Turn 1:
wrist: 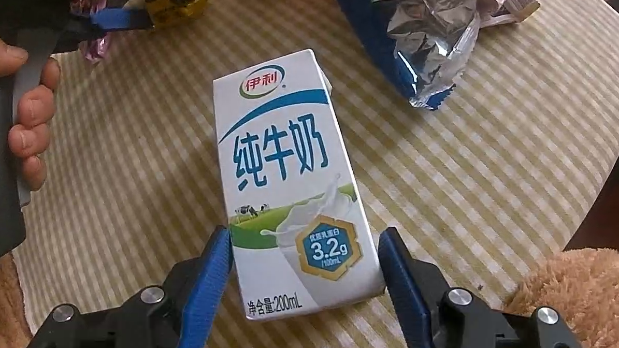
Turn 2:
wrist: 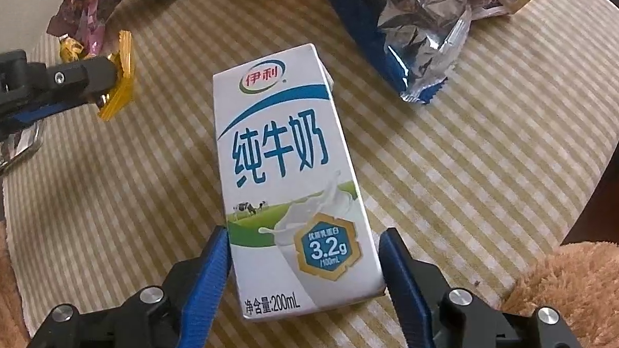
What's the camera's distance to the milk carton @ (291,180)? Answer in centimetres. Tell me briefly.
11.8cm from the camera.
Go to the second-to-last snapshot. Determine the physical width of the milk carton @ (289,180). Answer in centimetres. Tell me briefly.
Just about 5.0cm.
